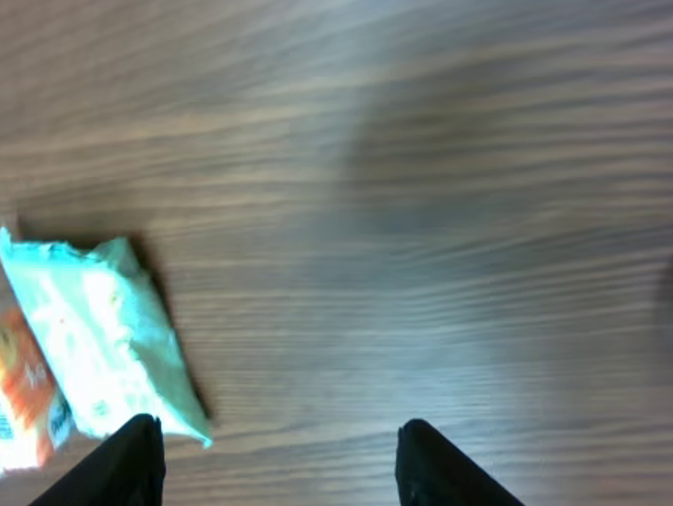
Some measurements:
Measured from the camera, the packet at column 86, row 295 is 218 mm away.
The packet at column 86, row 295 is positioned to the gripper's left.
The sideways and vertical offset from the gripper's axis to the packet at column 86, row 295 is 86 mm left and 34 mm down.
